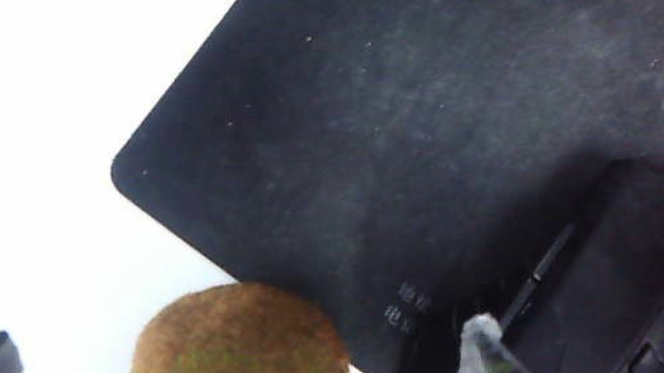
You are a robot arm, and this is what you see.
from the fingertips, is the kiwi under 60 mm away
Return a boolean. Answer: true
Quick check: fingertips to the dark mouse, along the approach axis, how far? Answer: 36 mm
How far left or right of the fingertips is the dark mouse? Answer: right 86 mm
